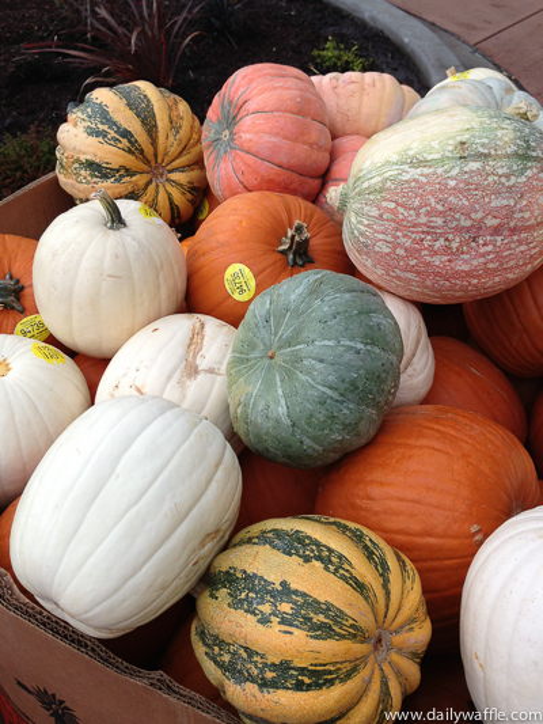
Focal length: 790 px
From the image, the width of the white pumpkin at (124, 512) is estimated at 24.2 cm.
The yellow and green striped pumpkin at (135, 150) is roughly 24.1 cm across.
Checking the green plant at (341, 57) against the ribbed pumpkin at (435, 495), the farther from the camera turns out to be the green plant.
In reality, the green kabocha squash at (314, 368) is 22.1 cm wide.
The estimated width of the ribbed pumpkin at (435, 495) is 28.2 cm.
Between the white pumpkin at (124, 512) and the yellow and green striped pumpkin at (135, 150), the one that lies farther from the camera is the yellow and green striped pumpkin.
